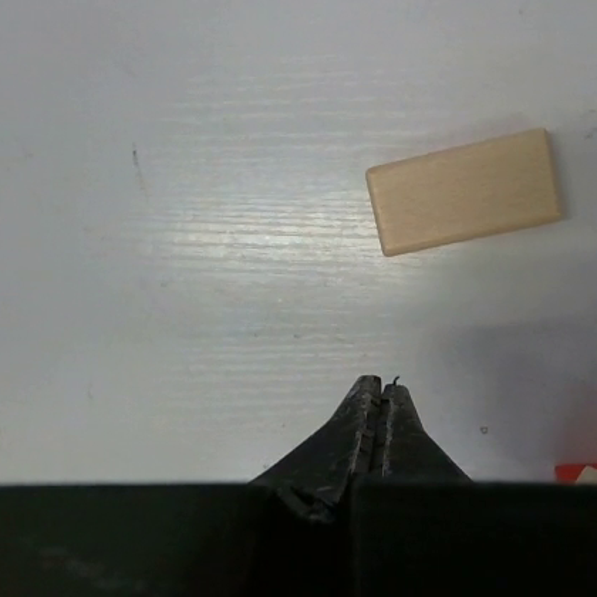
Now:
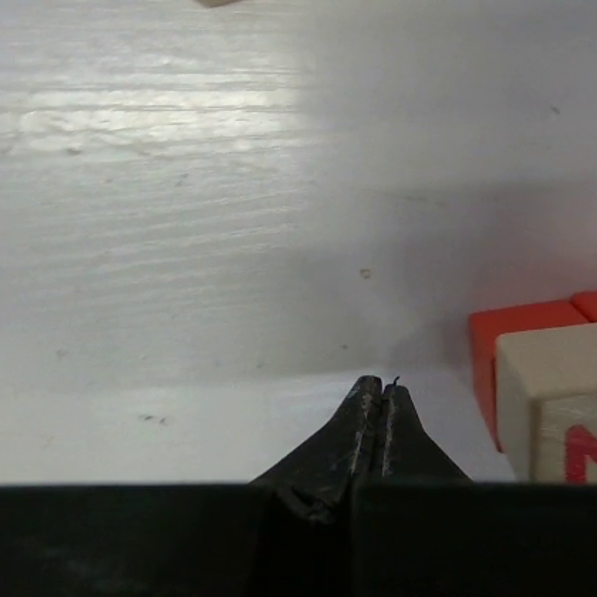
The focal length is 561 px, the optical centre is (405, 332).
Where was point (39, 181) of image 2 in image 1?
[274, 350]
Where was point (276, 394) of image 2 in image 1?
hidden
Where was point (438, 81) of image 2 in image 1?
[544, 302]
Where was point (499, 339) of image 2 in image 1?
hidden
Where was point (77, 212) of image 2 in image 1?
[293, 371]
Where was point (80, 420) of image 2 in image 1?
hidden
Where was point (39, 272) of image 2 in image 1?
[262, 407]
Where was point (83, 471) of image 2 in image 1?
hidden
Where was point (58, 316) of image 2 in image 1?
[268, 437]
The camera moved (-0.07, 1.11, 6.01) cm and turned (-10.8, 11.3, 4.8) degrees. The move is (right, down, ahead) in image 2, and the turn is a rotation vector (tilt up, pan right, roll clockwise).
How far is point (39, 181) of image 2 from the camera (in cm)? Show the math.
In image 1: (274, 350)
Lens distortion: small
Without the rotation = (274, 350) rotated by (10.8, -11.3, -4.8) degrees = (145, 258)
Parallax in x = 145 - 39 = 106 px
Pixels from centre = 145 - 405 = -260 px
Depth = (focal length · move right - pixels from centre · move ahead) / parallax = (561 · (-0.07) - (-260) · 6.01) / 106 = (-39.27 - (-1562.6)) / 106 = 1523.33 / 106 = 14.4 cm
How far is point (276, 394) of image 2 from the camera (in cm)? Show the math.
In image 1: hidden, so can't triangulate
Depth ≈ 16.4 cm
